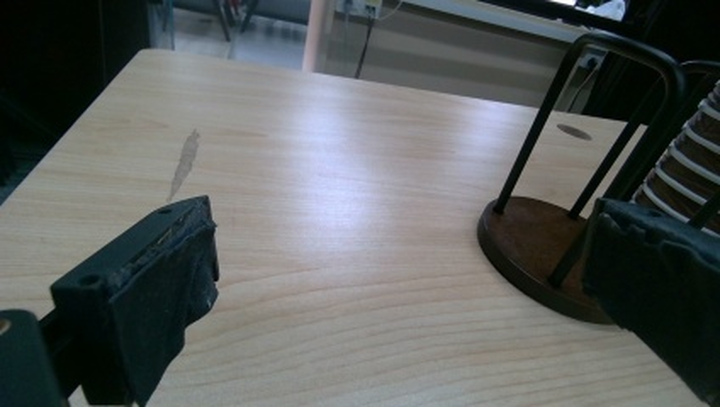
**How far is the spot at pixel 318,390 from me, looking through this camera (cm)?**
roughly 13.6cm

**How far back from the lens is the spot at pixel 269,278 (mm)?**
roughly 175mm

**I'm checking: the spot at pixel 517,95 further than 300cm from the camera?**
no

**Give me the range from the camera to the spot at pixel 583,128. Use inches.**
roughly 21.0in

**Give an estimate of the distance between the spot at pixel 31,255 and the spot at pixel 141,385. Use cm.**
roughly 14.2cm

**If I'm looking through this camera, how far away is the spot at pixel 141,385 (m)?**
roughly 0.061m

